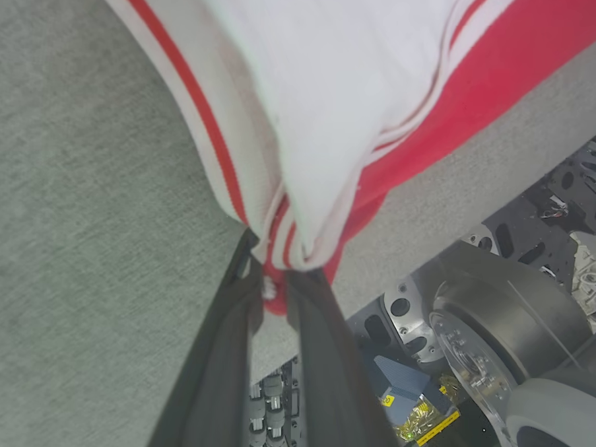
The range from the camera to the spot at pixel x=81, y=298 is 10.9 centimeters.
Seen from the camera, the spot at pixel x=546, y=327 lies at a depth of 30.1 centimeters.
The spot at pixel x=184, y=49 appears at a camera distance of 8.0 centimeters.
Looking through the camera, the spot at pixel x=10, y=170 is about 8.7 centimeters away.
